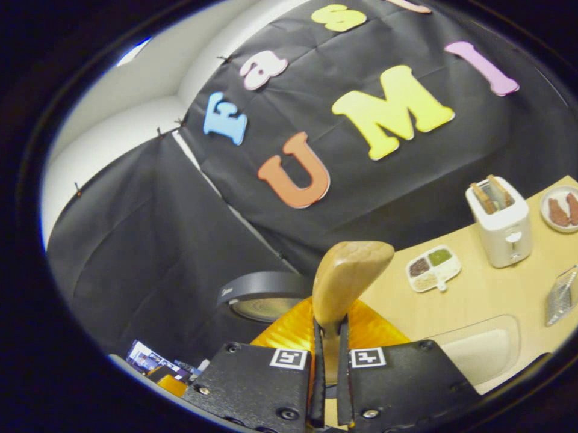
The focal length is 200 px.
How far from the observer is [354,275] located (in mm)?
77

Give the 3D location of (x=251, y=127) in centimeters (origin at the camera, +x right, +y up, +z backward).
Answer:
(-19.4, 47.5, -81.9)

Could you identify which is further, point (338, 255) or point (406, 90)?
point (406, 90)

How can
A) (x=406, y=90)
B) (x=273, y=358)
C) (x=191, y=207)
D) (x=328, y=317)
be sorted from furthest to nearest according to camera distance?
(x=191, y=207), (x=406, y=90), (x=328, y=317), (x=273, y=358)

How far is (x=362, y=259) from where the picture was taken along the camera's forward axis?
0.247ft

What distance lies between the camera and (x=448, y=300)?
0.313 meters

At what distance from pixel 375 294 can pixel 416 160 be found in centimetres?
55.0

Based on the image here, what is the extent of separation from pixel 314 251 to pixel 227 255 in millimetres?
452

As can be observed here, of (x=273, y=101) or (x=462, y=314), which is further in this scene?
(x=273, y=101)

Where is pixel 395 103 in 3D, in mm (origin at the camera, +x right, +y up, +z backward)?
(340, 450, -480)

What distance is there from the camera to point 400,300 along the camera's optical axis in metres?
0.446

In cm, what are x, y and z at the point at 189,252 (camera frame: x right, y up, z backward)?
(-58.1, -22.7, -99.4)

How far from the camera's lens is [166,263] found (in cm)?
99.1

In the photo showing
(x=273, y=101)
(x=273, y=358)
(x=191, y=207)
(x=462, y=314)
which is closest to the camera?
(x=273, y=358)

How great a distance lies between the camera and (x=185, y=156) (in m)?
1.039

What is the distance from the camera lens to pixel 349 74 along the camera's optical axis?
506 mm

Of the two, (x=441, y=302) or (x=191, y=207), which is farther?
(x=191, y=207)

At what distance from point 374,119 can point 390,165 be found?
0.199 metres

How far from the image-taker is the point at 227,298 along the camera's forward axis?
0.269 metres

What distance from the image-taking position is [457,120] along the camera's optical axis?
372 mm

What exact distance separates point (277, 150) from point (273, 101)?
26.0 cm

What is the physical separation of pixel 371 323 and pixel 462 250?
0.559 metres

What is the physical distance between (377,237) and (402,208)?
189 millimetres
